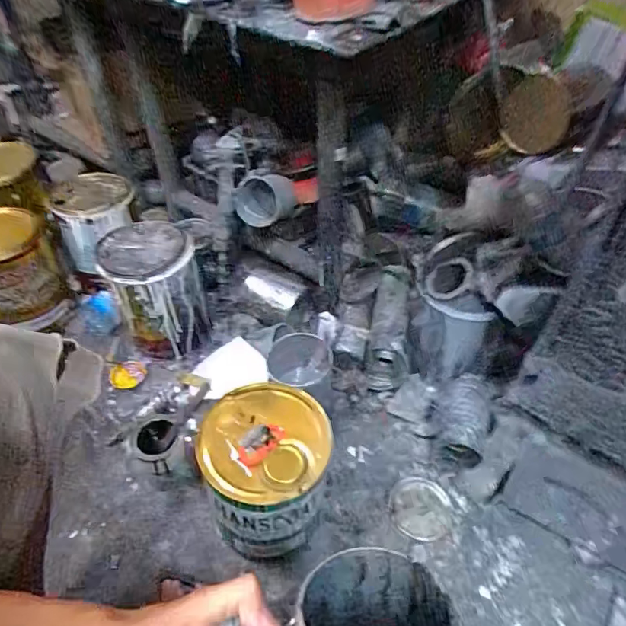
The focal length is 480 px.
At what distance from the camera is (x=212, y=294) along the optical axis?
3.252 feet

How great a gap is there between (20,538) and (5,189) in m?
0.902

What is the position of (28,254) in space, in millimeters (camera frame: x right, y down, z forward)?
(-494, -101, 825)

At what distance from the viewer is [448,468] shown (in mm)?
746

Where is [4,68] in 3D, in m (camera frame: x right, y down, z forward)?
(-0.867, -0.689, 1.339)

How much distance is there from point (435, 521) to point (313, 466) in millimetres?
268

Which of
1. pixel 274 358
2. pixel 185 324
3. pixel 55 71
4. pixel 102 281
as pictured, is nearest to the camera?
pixel 274 358

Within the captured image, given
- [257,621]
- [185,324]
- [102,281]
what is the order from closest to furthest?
[257,621], [185,324], [102,281]

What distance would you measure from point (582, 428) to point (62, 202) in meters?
1.006

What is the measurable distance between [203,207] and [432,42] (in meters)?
0.598

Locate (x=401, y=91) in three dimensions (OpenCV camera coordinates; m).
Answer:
(0.148, -0.368, 0.791)

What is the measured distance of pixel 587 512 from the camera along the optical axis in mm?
680

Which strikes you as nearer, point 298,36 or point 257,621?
point 257,621

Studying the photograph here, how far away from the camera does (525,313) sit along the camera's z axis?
684 millimetres

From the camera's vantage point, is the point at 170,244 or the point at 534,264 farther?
the point at 170,244

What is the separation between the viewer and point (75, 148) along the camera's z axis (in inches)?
50.81

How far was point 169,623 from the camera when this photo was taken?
0.930ft

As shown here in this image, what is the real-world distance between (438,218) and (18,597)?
0.737m

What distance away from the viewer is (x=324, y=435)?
0.585 meters

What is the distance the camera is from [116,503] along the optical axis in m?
0.721

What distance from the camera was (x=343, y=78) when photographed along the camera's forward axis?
0.706m

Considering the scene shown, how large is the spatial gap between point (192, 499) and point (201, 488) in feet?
0.067

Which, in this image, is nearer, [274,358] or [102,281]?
[274,358]
